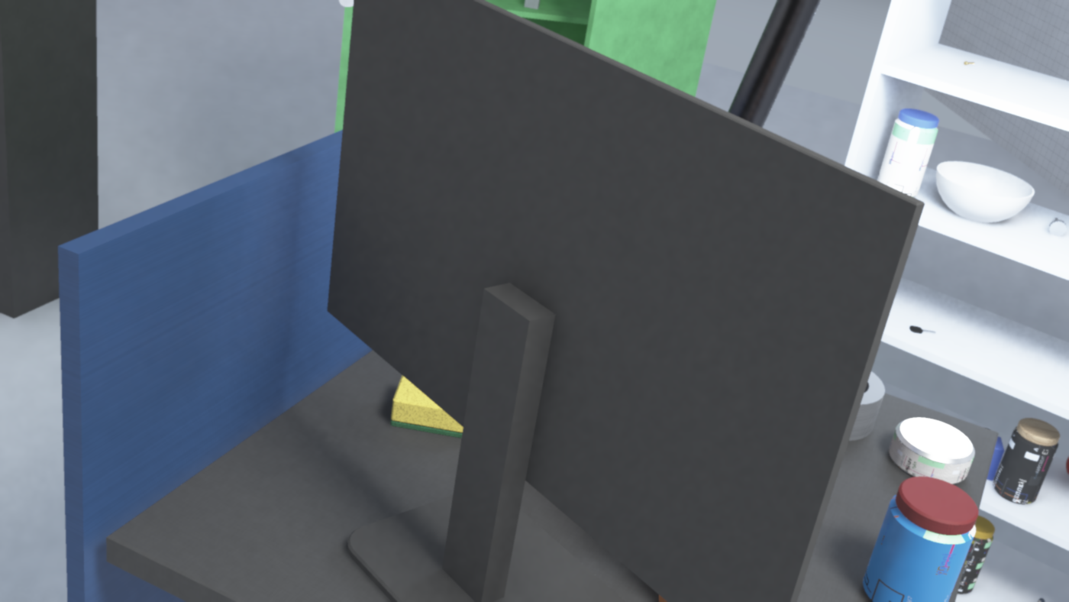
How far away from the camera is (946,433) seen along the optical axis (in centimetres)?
132.6

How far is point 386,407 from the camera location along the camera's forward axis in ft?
4.151

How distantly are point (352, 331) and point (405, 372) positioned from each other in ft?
0.291

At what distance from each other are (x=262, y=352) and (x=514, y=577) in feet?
1.125

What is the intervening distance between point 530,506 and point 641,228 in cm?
42.4

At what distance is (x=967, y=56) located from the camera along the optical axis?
2.275m

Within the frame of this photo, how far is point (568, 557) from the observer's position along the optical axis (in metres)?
1.076

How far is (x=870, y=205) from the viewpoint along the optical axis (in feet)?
2.198

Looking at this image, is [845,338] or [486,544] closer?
[845,338]

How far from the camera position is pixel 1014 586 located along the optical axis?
242.6 centimetres

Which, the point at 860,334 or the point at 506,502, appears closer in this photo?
the point at 860,334

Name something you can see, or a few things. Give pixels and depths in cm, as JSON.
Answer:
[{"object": "jar", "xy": [921, 542], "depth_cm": 104.4}]

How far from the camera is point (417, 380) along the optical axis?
106.1cm

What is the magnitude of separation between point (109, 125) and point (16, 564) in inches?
84.73

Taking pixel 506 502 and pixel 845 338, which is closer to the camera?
pixel 845 338

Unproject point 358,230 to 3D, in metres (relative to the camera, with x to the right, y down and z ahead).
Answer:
(-0.158, -0.064, 1.091)

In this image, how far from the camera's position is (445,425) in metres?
1.229

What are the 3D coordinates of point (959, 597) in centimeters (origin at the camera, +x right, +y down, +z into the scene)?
(82.8, 57.8, 236.5)
